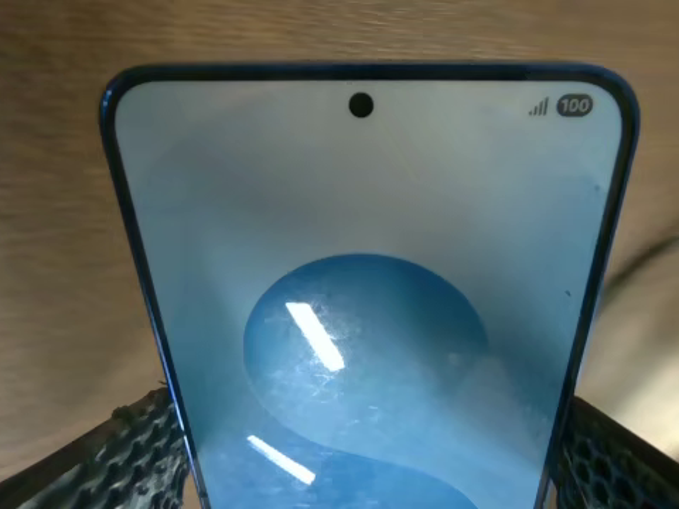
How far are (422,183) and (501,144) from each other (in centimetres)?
1.2

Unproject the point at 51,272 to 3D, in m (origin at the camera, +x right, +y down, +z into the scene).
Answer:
(-0.077, 0.005, 0.129)

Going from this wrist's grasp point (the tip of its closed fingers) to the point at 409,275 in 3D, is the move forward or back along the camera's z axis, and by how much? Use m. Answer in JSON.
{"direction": "back", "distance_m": 0.021}

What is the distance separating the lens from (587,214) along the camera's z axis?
2.60 inches

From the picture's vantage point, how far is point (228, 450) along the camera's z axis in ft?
0.312

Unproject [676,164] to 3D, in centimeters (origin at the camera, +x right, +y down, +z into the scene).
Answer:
(17.4, -4.7, 22.2)

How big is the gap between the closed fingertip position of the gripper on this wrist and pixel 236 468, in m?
0.030

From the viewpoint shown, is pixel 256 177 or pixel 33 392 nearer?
pixel 256 177

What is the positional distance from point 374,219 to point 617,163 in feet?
0.119

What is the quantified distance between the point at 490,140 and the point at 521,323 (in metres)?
0.032

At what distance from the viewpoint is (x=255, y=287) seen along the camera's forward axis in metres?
0.079

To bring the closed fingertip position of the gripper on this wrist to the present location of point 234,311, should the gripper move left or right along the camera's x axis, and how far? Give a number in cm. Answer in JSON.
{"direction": "left", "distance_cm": 2.5}

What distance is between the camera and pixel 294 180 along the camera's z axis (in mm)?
70

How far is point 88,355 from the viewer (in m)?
0.144

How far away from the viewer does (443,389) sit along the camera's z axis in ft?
0.273

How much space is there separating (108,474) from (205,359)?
0.023 m

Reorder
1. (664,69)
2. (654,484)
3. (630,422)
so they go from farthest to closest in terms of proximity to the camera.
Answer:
1. (630,422)
2. (664,69)
3. (654,484)

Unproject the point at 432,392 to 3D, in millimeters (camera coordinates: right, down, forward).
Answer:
(17, 25, 84)

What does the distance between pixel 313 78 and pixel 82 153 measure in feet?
0.264

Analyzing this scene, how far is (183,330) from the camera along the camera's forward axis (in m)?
0.084

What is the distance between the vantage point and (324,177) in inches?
2.72

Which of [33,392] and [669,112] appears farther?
[669,112]

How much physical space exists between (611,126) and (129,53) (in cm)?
10.5

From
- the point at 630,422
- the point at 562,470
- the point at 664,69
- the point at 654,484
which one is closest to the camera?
the point at 654,484

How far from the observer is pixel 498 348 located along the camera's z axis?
7.8cm

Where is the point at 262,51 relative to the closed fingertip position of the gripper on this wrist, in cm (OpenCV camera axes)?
(-2.7, -8.7, 2.8)

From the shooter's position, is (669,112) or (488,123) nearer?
(488,123)
